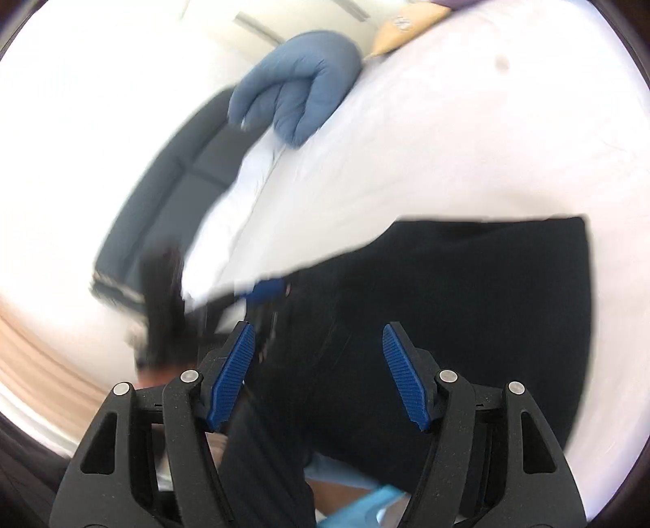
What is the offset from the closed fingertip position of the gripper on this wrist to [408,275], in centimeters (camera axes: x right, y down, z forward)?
(6.6, -2.6, 4.8)

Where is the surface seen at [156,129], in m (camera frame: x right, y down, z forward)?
(-1.284, -1.045, 1.475)

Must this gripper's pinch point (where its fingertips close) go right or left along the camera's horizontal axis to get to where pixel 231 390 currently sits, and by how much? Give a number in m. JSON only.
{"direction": "left", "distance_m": 0.030}

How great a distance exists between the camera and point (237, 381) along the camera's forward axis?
3.04 inches

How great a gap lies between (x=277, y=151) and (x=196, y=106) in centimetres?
117.9

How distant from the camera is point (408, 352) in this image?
8.0 centimetres

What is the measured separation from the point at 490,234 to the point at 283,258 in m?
0.332

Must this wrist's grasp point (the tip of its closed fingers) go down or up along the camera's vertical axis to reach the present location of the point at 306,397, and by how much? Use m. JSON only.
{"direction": "down", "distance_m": 0.080}

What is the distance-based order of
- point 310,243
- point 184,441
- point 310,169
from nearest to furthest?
point 184,441
point 310,243
point 310,169

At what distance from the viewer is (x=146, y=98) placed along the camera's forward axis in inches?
54.58

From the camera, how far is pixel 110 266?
1145 millimetres

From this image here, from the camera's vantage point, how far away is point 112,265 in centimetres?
115.2

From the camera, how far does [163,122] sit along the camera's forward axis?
150.4 cm

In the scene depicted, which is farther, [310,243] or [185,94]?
[185,94]

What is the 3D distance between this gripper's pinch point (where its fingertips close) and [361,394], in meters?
0.072

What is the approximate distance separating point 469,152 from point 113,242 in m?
1.726

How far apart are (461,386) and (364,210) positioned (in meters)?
0.261

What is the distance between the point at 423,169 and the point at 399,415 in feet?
0.777

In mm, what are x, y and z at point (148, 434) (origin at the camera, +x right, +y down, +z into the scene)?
(-50, 51, 47)

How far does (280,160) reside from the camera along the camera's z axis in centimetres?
101.3

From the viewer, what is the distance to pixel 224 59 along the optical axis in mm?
1792

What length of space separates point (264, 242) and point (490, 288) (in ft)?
1.651

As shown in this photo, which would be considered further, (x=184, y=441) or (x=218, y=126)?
(x=218, y=126)

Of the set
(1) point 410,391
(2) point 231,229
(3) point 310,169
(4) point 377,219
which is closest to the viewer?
(1) point 410,391

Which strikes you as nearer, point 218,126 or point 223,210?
point 223,210

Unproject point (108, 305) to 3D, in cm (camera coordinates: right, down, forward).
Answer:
(-136.4, 29.1, 117.8)

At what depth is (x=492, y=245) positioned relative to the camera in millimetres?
142
